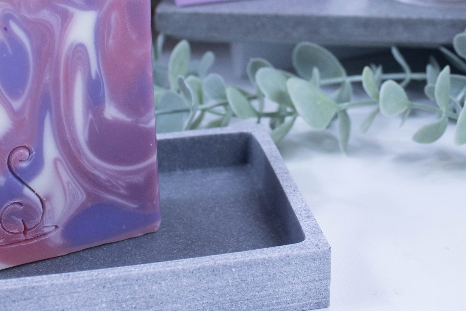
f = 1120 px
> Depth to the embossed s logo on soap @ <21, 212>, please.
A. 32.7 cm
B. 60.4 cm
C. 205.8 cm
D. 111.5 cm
A. 32.7 cm
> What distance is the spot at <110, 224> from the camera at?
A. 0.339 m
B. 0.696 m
A. 0.339 m
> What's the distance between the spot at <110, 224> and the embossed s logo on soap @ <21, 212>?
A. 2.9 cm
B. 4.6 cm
A. 2.9 cm
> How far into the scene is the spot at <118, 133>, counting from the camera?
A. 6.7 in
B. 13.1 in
B. 13.1 in
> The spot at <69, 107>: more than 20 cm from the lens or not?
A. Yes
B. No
A. Yes
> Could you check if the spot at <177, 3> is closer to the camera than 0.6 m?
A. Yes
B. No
A. Yes
